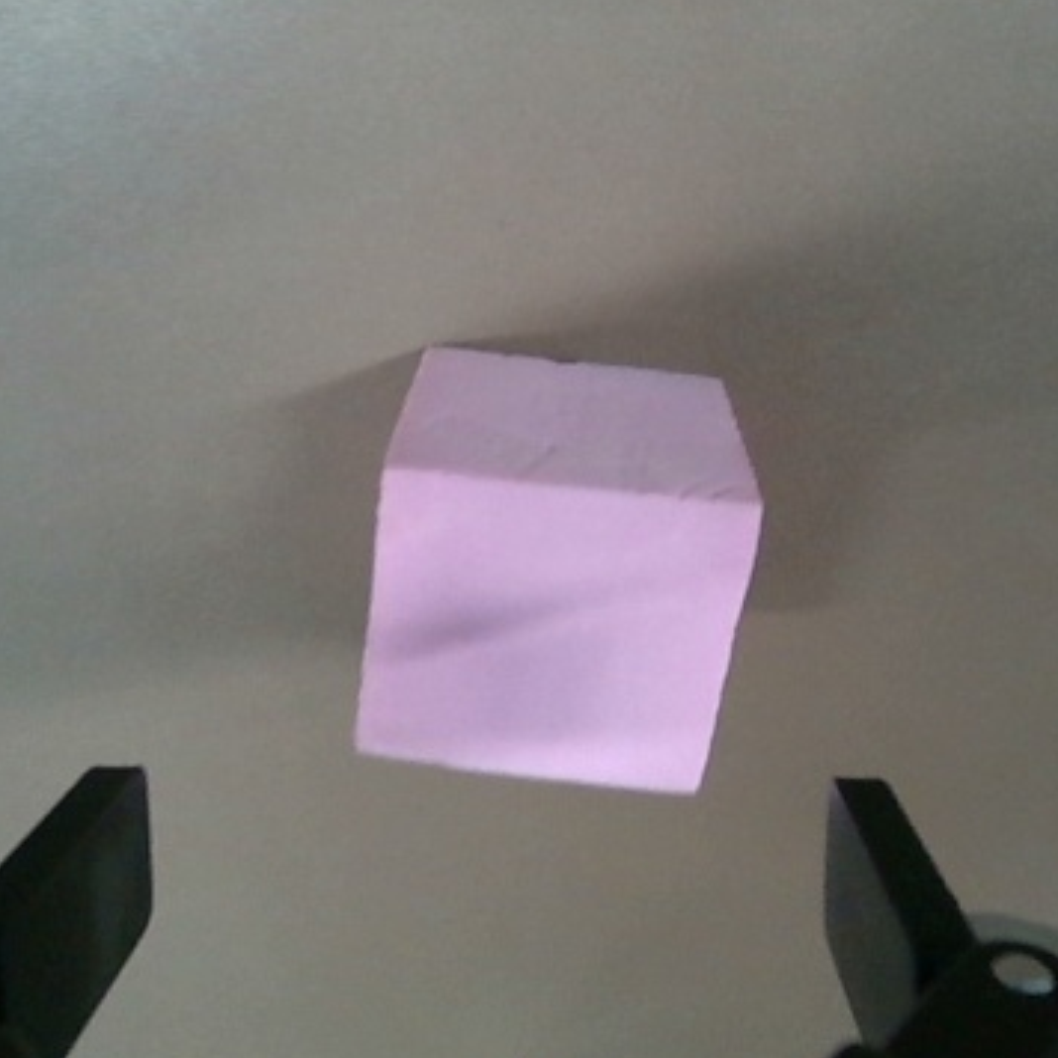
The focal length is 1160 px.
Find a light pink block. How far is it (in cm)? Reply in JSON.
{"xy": [569, 506], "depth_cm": 19.1}
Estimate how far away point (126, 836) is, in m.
0.143
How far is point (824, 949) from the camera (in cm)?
30.7
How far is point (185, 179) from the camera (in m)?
0.230
